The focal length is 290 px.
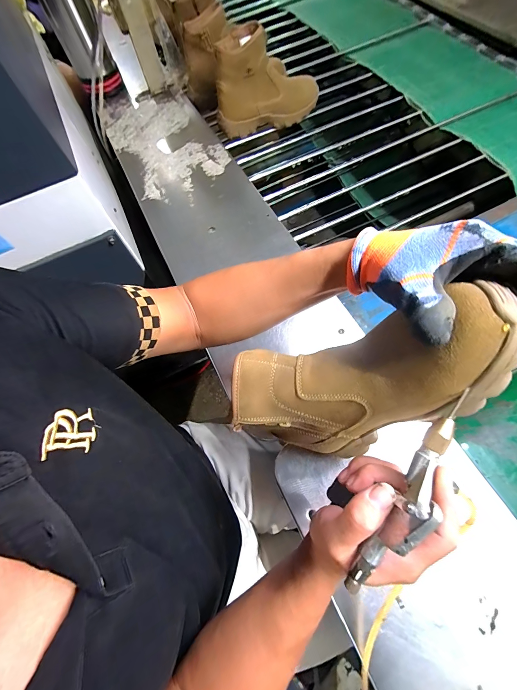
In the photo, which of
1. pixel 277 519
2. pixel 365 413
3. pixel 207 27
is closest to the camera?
pixel 365 413

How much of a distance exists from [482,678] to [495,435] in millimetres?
260

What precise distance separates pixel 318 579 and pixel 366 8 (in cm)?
154.6

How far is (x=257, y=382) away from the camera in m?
0.271

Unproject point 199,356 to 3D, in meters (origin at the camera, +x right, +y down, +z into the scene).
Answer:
(-0.237, 0.047, 1.151)

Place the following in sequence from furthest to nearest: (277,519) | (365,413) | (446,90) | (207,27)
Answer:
(446,90) → (207,27) → (277,519) → (365,413)

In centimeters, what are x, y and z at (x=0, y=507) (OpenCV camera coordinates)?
(-12.1, 7.6, 13.4)

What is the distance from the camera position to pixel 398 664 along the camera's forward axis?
1.009 ft

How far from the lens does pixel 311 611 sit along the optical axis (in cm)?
23.9

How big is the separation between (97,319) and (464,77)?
1.100 m

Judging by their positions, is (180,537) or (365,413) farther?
(180,537)

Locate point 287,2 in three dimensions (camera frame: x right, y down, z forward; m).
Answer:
(0.101, -1.206, 1.010)

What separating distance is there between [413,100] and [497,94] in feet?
0.711

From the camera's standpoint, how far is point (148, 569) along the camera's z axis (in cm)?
22.1

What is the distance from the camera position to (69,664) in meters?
0.146

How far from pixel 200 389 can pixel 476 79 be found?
4.300 feet

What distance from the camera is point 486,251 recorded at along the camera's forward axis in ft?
0.611

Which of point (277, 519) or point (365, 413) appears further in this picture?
point (277, 519)

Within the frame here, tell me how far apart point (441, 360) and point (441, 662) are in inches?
13.66

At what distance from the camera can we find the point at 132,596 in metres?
0.196

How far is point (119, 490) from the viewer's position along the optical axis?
0.217 metres

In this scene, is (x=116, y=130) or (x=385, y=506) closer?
(x=385, y=506)

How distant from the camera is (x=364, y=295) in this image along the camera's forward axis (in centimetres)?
48.4
